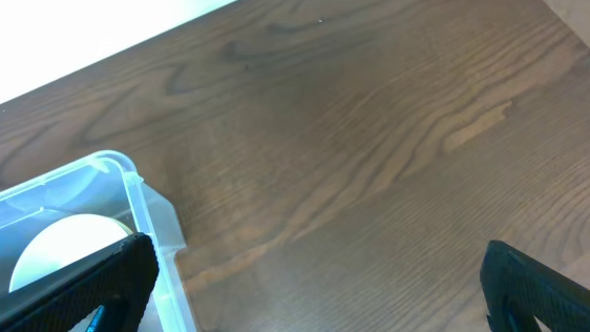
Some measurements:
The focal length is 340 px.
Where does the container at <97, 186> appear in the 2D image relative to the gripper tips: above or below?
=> The container at <97, 186> appears above the gripper tips in the 2D image.
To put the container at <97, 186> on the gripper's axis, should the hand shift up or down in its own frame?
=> The gripper should go down.
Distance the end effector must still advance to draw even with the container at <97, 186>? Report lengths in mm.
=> The container at <97, 186>: 204 mm.
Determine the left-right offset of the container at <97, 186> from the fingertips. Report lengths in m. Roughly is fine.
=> My estimate is 0.21 m to the left.
